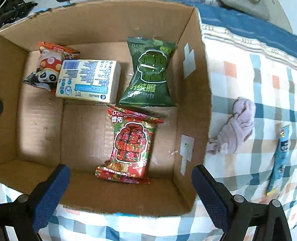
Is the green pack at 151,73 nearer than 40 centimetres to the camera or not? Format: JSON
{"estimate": true}
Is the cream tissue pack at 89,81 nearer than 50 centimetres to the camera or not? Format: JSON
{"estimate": true}
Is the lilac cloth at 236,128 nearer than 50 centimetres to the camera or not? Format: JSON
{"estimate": true}
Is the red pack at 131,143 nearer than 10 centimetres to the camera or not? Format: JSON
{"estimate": false}
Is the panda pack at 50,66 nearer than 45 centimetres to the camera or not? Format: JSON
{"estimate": true}
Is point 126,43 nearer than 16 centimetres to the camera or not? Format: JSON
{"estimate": false}
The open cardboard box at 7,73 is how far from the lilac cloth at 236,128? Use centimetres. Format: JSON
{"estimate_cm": 42.2}
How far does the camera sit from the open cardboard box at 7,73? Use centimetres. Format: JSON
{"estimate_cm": 18.7}
